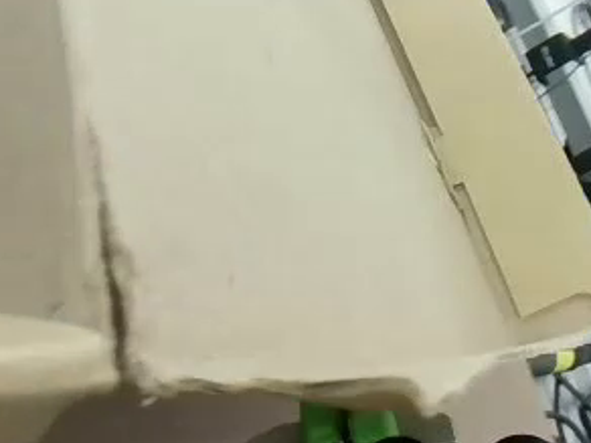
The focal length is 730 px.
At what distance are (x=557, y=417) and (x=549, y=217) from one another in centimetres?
42.2

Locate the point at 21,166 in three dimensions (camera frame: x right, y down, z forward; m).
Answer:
(-0.038, -0.007, 0.097)

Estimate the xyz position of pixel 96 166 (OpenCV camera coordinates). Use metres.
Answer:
(-0.025, -0.007, 0.090)

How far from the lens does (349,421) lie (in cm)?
11.2

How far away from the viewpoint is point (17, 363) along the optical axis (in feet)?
0.227

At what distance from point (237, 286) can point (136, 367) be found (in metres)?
0.030

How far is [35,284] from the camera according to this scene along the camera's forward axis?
0.091m

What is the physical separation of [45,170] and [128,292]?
21 millimetres

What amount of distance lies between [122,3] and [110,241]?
0.045 metres

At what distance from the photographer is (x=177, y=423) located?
227 millimetres

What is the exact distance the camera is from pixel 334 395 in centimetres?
11.0

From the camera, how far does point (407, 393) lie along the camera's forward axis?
111 millimetres

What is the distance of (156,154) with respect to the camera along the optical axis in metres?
0.102

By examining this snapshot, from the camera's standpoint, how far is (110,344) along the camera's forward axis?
81 mm

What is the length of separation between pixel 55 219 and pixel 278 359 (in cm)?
3.9

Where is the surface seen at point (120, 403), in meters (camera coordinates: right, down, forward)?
(-0.053, 0.056, 0.216)

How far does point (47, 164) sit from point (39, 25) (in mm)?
22

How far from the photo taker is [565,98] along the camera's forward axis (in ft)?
3.250
